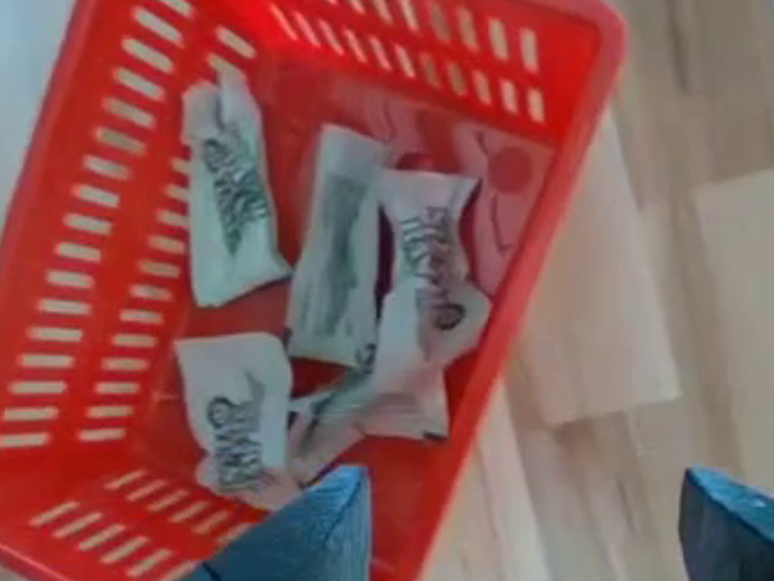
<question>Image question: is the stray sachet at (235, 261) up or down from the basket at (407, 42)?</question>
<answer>down</answer>
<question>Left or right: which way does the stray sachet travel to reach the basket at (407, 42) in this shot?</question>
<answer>right</answer>
